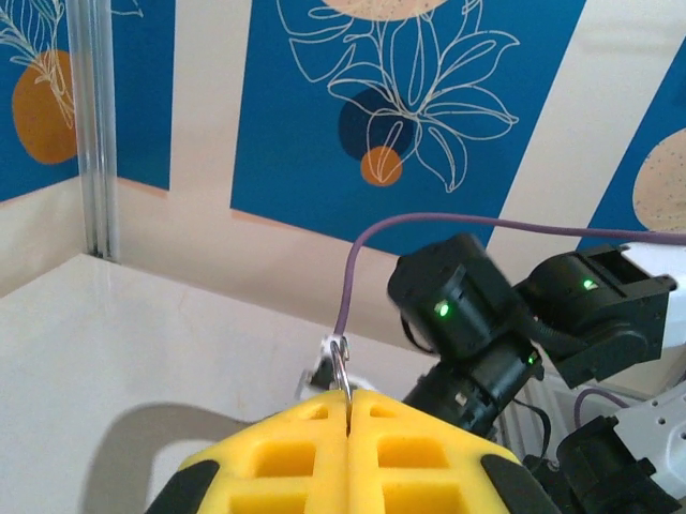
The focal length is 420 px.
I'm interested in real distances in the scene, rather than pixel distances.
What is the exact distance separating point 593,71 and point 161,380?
26.30 inches

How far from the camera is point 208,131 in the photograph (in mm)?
658

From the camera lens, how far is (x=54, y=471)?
399mm

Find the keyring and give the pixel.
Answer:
(341, 369)

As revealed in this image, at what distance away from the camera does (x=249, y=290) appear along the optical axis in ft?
2.52

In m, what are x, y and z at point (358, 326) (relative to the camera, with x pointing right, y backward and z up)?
(0.026, -0.751, -0.124)

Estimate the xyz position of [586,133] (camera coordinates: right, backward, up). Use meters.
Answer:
(0.326, -0.560, 0.165)

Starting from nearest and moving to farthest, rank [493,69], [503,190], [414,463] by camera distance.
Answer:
[414,463]
[493,69]
[503,190]

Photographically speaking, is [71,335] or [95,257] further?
[95,257]

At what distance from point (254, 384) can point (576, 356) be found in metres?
0.40

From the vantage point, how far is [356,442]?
0.07 meters

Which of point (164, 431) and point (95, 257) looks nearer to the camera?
point (164, 431)

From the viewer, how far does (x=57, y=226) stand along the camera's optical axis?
676mm

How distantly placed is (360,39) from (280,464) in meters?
0.59

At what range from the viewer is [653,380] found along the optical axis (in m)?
0.69

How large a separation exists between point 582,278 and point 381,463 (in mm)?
262

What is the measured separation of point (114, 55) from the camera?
0.64 m

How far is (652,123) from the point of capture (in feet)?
1.77
